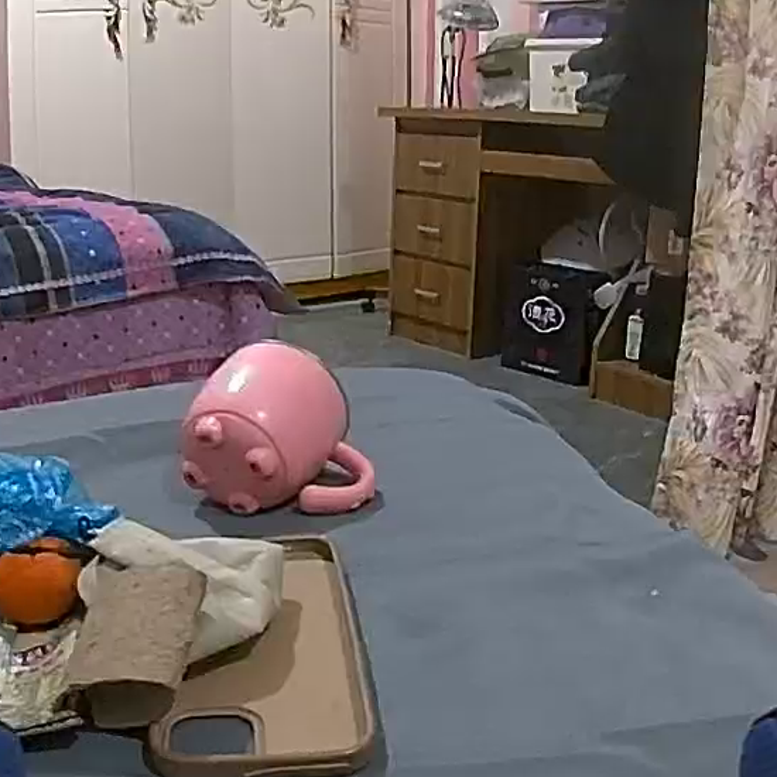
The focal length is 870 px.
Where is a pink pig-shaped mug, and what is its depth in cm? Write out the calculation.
Location: (269, 423)
Endpoints: (277, 341), (277, 506)
Span in the image = 506 - 341 = 165 px
True span ~ 8.8 cm
Depth = focal length * true span / span in the image = 870 * 8.8 / 165 = 46.4 cm
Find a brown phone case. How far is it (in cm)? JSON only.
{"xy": [300, 684], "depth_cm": 31.3}
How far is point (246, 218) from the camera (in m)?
2.958
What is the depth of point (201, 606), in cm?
30.1
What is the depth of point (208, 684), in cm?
31.0
